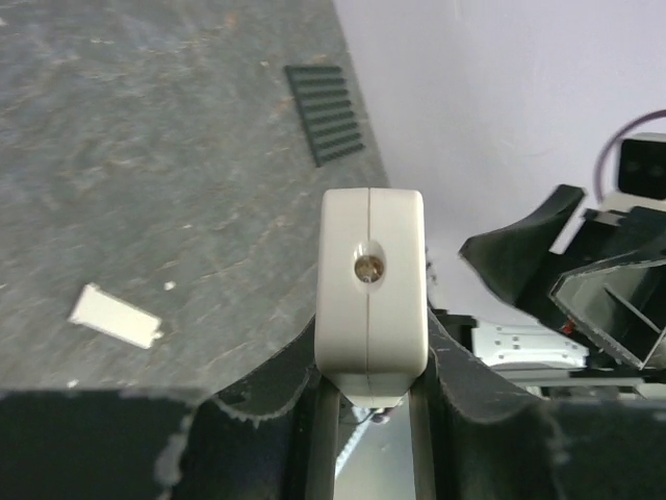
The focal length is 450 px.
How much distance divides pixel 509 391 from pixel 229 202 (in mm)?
402

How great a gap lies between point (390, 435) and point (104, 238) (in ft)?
1.53

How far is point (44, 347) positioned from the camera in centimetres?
29.7

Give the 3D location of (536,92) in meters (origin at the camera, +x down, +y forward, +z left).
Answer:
(-0.242, 0.655, -0.312)

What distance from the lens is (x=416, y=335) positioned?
80mm

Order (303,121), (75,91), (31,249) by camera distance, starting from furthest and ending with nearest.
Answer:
(303,121) > (75,91) > (31,249)

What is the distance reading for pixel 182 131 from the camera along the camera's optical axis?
1.356ft

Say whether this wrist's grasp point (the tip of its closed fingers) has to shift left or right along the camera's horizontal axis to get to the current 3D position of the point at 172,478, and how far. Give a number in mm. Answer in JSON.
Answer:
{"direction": "left", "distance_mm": 25}

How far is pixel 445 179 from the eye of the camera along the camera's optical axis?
77.4 centimetres

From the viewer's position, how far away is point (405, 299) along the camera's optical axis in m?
0.08

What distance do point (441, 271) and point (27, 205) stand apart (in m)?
0.68

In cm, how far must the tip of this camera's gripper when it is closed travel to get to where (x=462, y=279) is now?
72.3

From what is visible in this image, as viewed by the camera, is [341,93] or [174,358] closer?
[174,358]

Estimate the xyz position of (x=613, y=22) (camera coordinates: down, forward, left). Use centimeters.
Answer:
(-31.6, 57.7, -38.8)

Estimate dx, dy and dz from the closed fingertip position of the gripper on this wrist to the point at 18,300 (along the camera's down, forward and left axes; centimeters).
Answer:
(1.1, 14.2, 20.3)

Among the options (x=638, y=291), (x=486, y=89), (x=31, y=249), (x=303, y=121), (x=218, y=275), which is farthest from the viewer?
(x=486, y=89)

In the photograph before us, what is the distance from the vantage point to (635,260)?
22.4 centimetres

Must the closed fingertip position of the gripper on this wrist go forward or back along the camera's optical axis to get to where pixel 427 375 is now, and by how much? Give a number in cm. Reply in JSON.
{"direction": "back", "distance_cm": 6.4}

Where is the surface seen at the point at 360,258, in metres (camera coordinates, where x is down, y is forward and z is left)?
(0.002, 0.085, -0.005)

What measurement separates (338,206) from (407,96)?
0.72 meters

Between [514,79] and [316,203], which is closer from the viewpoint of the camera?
[316,203]

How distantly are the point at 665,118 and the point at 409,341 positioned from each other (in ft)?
2.35

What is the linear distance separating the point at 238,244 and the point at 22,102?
0.20 m

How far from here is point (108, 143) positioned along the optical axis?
354mm

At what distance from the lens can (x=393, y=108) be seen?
768mm

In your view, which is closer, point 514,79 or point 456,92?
point 514,79

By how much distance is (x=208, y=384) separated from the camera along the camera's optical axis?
1.292ft
